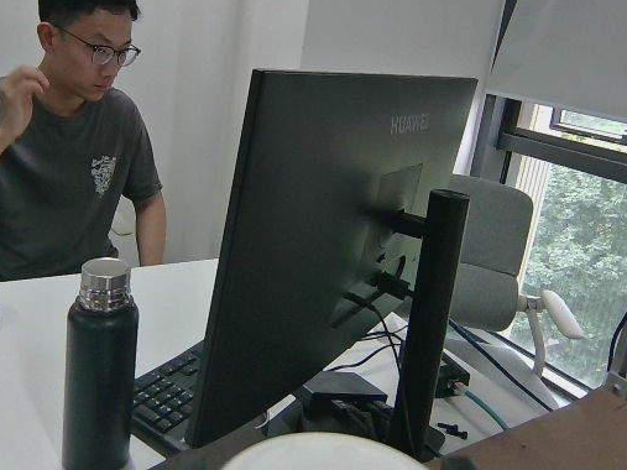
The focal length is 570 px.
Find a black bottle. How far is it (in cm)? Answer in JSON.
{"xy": [103, 316], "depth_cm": 55.7}
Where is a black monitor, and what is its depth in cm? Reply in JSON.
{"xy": [341, 151], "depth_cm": 49.9}
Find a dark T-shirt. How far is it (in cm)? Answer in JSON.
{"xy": [42, 207], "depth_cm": 121.0}
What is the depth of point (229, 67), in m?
2.084
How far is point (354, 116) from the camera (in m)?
0.499
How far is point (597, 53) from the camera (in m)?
2.011
